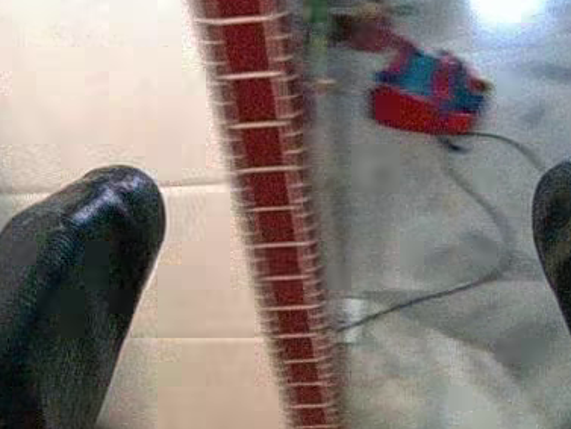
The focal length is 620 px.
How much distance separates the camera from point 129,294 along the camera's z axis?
9.2 centimetres

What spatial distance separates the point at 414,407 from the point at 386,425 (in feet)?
0.15

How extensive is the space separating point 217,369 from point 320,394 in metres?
0.13

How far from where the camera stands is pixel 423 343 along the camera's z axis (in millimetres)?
940

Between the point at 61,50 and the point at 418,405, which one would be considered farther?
the point at 418,405

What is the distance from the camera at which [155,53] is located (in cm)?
49.0

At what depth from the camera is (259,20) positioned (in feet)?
1.51

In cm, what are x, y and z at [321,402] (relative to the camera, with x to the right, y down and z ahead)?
(4.6, 23.5, 79.8)

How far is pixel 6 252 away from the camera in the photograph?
0.07 meters

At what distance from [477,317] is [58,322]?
3.119 ft

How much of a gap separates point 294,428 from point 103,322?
0.80 m

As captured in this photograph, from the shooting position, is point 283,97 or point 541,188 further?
point 283,97

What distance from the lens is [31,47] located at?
49.3cm

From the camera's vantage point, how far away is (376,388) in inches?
35.68

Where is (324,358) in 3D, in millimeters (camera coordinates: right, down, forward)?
(47, 168, 741)

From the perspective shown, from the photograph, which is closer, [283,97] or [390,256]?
[283,97]

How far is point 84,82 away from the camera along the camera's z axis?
20.11 inches
